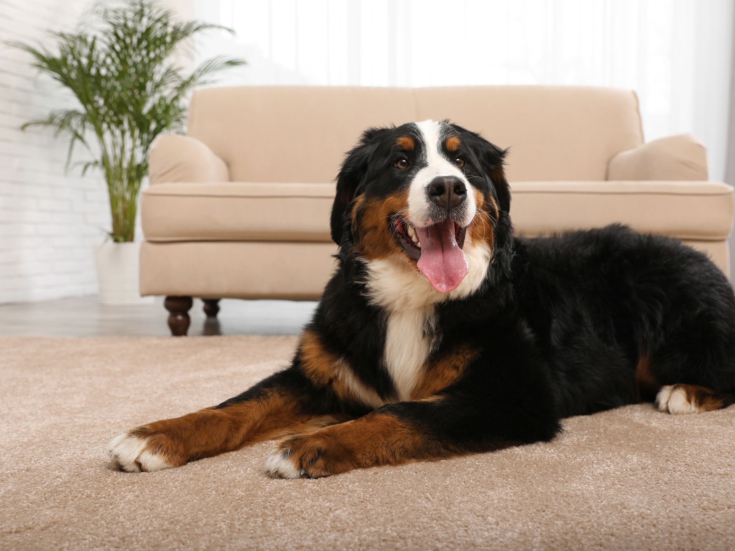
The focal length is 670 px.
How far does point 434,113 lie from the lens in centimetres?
464

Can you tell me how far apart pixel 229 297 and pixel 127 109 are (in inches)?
100

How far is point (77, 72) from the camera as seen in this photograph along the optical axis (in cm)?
521

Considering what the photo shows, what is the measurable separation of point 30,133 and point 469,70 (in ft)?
13.5

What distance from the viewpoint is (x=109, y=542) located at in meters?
1.06

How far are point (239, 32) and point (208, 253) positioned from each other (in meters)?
4.46

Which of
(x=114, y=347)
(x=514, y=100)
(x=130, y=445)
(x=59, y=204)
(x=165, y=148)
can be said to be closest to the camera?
(x=130, y=445)

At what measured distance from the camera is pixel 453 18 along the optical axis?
674 cm

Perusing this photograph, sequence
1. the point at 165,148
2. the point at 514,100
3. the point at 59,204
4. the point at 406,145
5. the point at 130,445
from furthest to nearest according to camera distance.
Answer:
the point at 59,204 → the point at 514,100 → the point at 165,148 → the point at 406,145 → the point at 130,445

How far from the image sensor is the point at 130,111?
5.36 meters

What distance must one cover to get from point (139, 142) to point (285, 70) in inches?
72.8

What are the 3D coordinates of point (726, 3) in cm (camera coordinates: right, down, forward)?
(339, -257, 627)

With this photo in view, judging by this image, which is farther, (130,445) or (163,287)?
(163,287)

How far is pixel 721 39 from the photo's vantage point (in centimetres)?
630

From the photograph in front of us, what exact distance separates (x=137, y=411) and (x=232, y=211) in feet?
5.38

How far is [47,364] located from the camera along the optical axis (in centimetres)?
278

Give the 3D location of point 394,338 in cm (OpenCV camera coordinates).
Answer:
(7, 16, 171)

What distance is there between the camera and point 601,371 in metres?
1.93

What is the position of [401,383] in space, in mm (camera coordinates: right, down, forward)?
(87, 276, 1706)

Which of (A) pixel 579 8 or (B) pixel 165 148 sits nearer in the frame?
(B) pixel 165 148

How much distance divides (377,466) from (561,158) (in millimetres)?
3622

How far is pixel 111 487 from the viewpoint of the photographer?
1.31 meters

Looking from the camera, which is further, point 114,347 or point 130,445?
point 114,347
